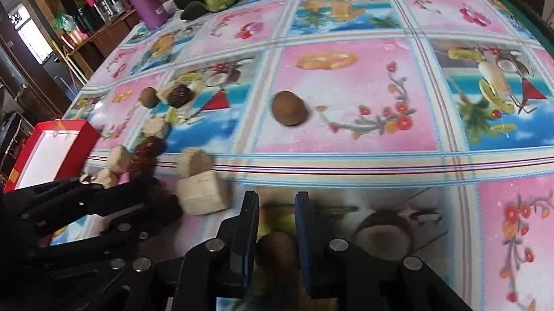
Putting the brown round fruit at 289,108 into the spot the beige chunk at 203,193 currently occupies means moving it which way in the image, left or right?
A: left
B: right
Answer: A
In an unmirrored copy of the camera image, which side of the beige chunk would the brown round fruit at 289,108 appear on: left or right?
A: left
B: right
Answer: B
